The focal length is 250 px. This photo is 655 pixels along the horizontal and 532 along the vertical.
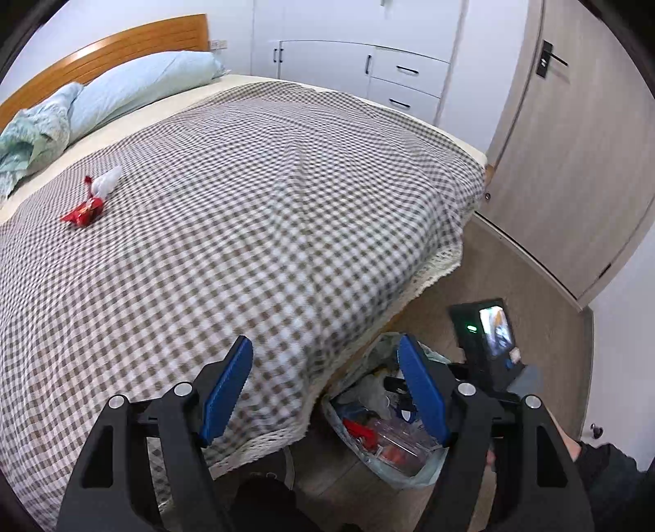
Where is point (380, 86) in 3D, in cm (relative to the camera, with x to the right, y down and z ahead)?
(29.6, -99.4, 103.2)

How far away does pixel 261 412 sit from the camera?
0.542ft

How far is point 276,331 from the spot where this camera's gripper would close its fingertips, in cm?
6.0

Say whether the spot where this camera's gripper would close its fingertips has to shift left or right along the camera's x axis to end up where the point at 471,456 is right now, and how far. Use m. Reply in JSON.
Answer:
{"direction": "right", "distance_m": 0.039}

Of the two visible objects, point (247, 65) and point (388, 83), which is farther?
point (247, 65)

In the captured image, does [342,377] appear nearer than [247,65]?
Yes

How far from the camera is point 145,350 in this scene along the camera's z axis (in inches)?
5.68

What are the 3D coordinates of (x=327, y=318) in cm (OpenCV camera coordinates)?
(0.2, 3.5, 20.0)

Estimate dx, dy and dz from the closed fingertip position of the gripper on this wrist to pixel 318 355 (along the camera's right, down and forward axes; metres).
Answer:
(-0.004, 0.029, 0.063)

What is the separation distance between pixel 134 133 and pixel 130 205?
44.1 cm

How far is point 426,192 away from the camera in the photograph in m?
0.306

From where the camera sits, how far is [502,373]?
15.0cm

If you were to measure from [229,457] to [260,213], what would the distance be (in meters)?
0.233

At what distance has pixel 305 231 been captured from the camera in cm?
24.1

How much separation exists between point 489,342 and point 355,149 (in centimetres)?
36.8

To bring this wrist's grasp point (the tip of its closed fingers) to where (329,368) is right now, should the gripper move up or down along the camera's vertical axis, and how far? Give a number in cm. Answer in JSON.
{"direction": "down", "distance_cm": 5.2}

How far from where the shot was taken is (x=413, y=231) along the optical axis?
10.65 inches

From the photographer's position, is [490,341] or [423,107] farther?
[423,107]

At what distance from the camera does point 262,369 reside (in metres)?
0.166

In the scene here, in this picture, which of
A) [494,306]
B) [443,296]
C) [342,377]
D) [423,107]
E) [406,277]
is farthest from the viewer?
[423,107]

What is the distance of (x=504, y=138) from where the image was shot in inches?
30.52

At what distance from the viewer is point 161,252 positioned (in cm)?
20.4

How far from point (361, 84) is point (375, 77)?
10.3 cm

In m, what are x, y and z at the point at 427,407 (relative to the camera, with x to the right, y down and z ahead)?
(0.037, 0.048, 0.077)

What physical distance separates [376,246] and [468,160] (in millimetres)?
390

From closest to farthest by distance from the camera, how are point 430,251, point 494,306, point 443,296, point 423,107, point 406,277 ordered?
point 494,306, point 406,277, point 430,251, point 443,296, point 423,107

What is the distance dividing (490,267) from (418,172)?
2.682 ft
